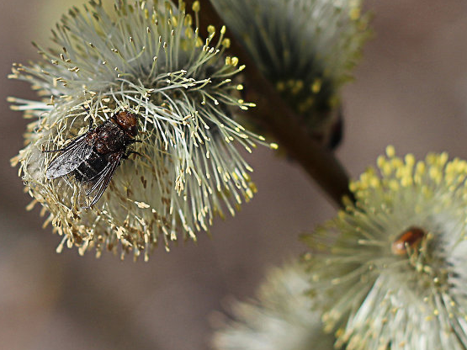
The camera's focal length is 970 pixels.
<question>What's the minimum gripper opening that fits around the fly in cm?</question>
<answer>0.5 centimeters</answer>
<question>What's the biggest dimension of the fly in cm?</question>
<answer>1.1 centimeters</answer>
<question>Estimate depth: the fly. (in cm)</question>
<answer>9.3 centimeters</answer>
